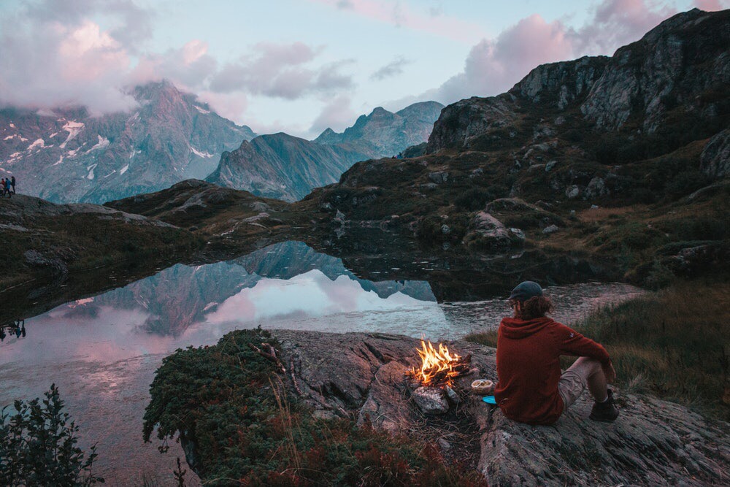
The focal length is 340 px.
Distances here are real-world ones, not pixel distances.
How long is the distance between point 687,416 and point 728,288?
12329 mm

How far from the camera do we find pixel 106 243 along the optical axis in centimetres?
3969

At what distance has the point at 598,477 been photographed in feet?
16.8

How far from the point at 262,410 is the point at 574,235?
135 ft

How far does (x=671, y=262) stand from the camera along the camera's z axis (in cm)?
1969

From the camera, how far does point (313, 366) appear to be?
30.0 feet

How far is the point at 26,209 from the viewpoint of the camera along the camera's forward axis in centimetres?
3756

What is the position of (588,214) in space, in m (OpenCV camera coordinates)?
(29.83, -3.91, 45.97)

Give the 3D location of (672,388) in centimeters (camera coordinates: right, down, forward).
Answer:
(750, 354, 838)

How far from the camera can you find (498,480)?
484 cm

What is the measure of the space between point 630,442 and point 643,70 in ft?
314

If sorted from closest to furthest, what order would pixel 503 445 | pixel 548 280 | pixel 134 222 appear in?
pixel 503 445 → pixel 548 280 → pixel 134 222

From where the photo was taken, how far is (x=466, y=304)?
20.9 m

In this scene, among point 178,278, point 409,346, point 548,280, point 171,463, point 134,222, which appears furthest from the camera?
point 134,222

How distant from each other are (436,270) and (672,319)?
19468 millimetres

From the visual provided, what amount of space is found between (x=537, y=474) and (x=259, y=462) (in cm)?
399

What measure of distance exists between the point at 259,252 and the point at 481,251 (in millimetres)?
30296

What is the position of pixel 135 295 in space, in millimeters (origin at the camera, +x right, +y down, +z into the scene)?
(-17055, 3850, 25531)

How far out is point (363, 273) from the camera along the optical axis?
32.7 metres

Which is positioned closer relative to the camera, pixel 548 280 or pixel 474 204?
pixel 548 280

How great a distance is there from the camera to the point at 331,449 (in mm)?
5062

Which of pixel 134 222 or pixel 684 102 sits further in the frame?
pixel 684 102
